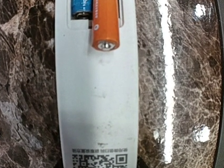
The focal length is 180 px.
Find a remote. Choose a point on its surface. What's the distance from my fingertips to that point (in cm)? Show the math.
Where the fingertips would meet: pixel (101, 165), depth ~ 9.2 cm
Remote: pixel (96, 101), depth ~ 7.4 cm
Ahead = object depth - fingertip depth = 7.4 - 9.2 = -1.8 cm
Right of the fingertips ~ -0.3 cm
Down from the fingertips ~ -4.1 cm
Distance = sqrt(ahead**2 + right**2 + down**2) = sqrt((-1.8)**2 + (-0.3)**2 + (-4.1)**2) = 4.5 cm
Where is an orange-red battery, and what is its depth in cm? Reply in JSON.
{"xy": [105, 5], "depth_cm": 6.6}
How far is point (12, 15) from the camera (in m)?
0.100
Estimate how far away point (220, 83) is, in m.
0.088
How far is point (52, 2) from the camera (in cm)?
9.6
